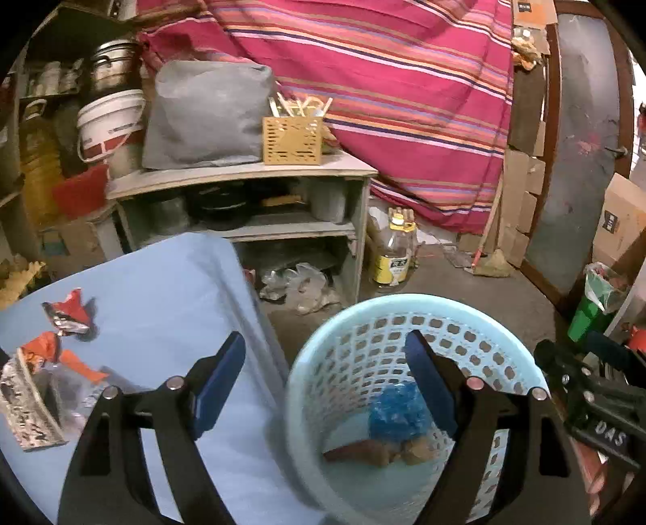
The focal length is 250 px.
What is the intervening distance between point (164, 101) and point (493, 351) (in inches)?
35.97

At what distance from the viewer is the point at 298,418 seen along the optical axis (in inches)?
5.68

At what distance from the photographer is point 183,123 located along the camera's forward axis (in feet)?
1.782

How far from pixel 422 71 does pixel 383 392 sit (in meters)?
1.140

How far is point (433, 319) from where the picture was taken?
26.5cm

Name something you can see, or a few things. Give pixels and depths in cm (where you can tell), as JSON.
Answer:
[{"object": "silver printed packet", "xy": [28, 404]}, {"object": "orange scrap", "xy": [44, 345]}, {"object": "red wrapper", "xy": [66, 311]}, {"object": "blue plastic bag", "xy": [398, 413], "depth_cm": 28.8}, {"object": "blue-covered table", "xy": [162, 290], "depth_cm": 27.5}, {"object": "light blue plastic basket", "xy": [476, 318], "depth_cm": 23.7}]

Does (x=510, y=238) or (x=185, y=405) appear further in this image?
(x=510, y=238)

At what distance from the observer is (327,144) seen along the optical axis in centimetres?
73.9

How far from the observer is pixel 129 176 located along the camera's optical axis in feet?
2.150

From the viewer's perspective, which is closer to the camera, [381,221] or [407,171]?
[407,171]

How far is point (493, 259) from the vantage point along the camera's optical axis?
3.851 feet

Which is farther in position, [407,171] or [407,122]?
[407,171]

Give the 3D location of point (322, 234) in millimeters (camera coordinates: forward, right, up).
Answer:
(730, -3, 90)

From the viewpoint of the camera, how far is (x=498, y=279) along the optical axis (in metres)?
1.153

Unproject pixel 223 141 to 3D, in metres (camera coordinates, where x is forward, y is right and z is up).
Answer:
(0.587, -0.275, 0.340)

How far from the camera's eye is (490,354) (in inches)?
8.89

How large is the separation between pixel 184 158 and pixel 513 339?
2.836 ft

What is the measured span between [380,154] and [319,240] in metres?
0.441
